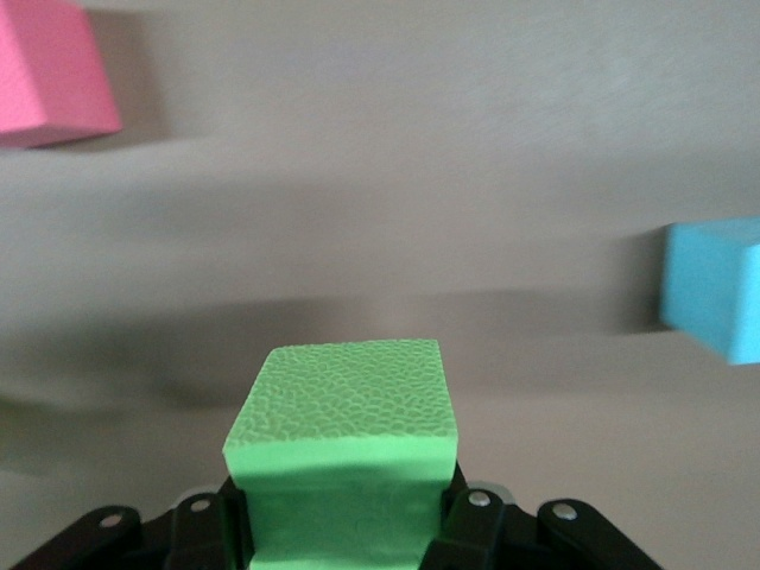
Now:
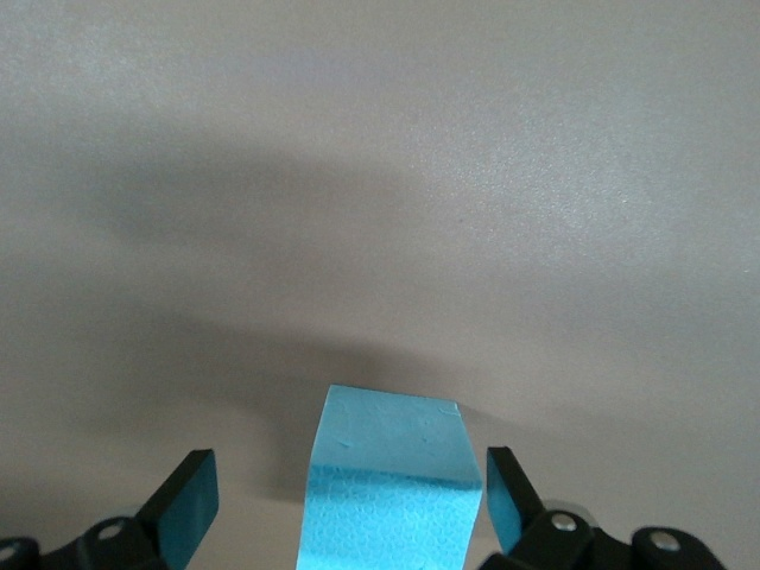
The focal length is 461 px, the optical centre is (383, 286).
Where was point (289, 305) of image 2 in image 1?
[636, 176]
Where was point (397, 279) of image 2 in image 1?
[721, 128]
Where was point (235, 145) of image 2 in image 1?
[579, 60]
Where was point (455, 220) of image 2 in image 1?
out of view
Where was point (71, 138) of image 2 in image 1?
[456, 94]
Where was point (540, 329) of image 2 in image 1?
out of view
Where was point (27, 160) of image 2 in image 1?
[426, 122]
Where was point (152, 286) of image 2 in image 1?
[528, 192]
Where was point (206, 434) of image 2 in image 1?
[581, 299]
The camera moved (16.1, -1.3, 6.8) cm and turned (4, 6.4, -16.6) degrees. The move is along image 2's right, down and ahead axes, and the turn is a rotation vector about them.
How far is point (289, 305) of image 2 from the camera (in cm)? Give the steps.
Same point in image 1: (636, 176)
Lens distortion: small
With the camera's turn undone = (636, 176) rotated by (-4, -6.4, 16.6) degrees = (586, 279)
Disparity in x = 586 - 289 = 297 px
Pixels from centre = 586 - 383 = 203 px
Depth = (focal length * move right - pixels from centre * move ahead) / disparity = (461 * 16.1 - 203 * 6.8) / 297 = (7422.1 - 1380.4) / 297 = 6041.7 / 297 = 20.3 cm
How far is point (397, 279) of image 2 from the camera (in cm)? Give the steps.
Same point in image 1: (721, 128)
Lens distortion: small
With the camera's turn undone = (721, 128) rotated by (-4, -6.4, 16.6) degrees = (667, 259)
Disparity in x = 667 - 397 = 270 px
Pixels from centre = 667 - 383 = 284 px
Depth = (focal length * move right - pixels from centre * move ahead) / disparity = (461 * 16.1 - 284 * 6.8) / 270 = (7422.1 - 1931.2) / 270 = 5490.9 / 270 = 20.3 cm
